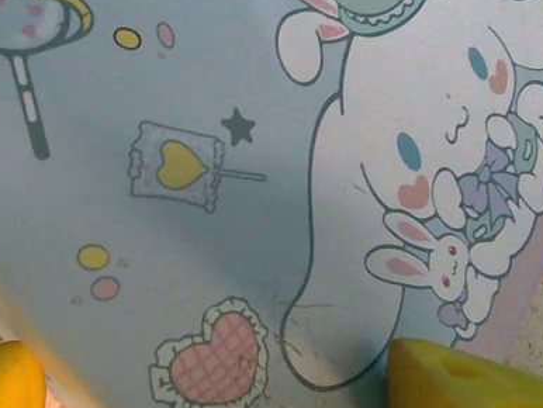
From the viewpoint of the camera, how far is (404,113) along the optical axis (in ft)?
0.359

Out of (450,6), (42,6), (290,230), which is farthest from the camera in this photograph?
(450,6)

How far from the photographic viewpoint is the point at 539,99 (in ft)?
0.452

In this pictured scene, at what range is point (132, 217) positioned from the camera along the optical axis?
0.076 meters

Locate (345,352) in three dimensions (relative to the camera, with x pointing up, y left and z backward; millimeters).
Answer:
(-25, -12, -95)

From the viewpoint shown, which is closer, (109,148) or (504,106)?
(109,148)

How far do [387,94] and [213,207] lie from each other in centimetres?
4.5

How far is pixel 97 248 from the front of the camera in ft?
0.239

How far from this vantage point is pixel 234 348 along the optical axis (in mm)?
84

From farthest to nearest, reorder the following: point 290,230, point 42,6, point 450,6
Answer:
point 450,6 > point 290,230 > point 42,6

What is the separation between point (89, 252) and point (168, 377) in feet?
0.070

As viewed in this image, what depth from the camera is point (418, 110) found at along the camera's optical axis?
0.112 m

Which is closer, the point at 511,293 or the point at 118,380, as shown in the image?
the point at 118,380

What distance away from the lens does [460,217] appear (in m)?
0.116

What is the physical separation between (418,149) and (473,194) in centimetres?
1.8

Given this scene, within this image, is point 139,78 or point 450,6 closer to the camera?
point 139,78

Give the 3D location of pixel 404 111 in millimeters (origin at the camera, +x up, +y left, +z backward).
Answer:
(18, -26, -109)

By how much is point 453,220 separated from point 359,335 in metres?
0.034

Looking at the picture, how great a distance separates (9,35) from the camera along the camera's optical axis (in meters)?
0.067

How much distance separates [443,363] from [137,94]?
0.195 ft

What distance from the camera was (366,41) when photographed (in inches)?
4.14

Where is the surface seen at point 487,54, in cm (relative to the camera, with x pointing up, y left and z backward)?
(3.4, -4.8, -12.8)

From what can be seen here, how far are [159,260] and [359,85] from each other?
0.051 meters
